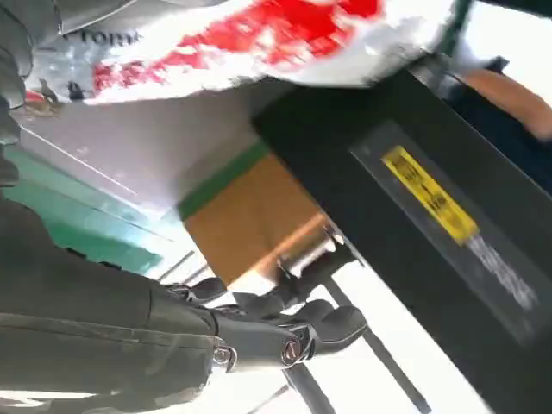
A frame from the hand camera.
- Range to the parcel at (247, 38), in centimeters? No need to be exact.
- 16cm.
